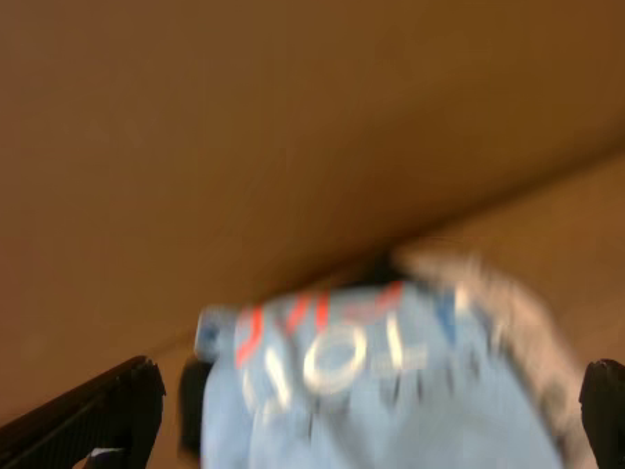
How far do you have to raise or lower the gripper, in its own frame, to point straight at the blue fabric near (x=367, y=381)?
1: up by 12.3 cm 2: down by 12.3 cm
2
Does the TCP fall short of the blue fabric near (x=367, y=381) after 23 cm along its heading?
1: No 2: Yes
1
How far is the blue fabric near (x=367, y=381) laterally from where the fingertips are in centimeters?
left by 0.3 cm
